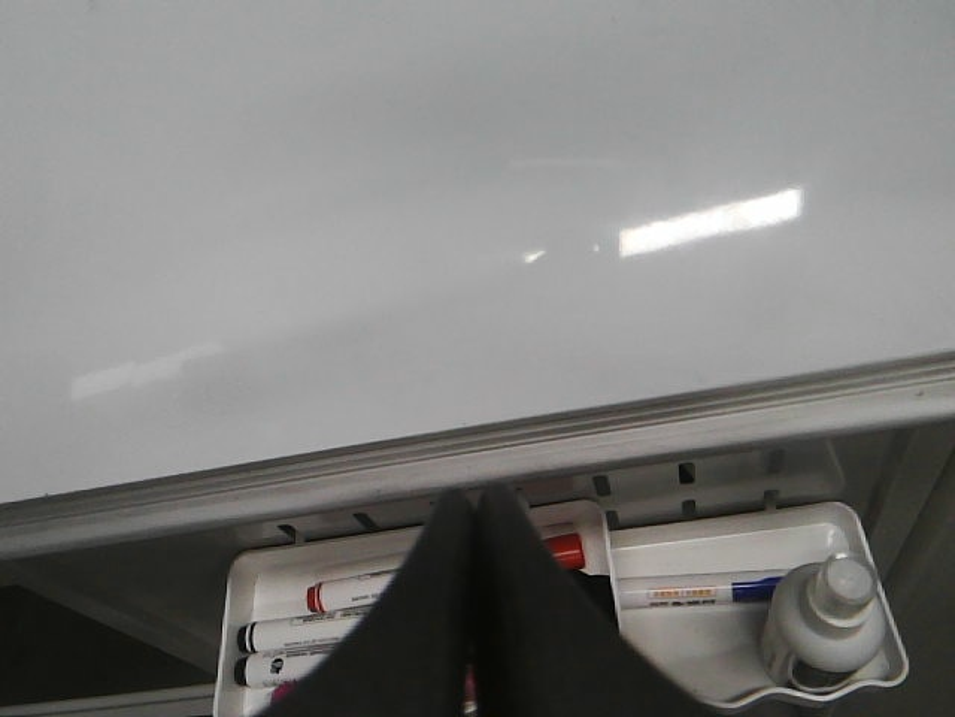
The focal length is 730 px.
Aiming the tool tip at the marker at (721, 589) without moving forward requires 0.117 meters to the right and 0.166 meters down.
